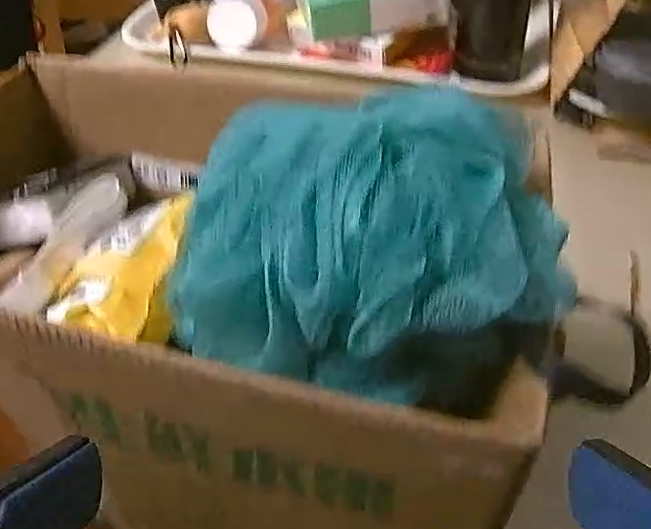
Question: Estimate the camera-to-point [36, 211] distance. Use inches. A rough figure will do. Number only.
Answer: 11

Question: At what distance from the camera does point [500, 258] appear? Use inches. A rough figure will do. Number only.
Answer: 7

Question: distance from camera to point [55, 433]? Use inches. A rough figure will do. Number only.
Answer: 9

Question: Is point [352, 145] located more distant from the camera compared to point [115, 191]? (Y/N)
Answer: N

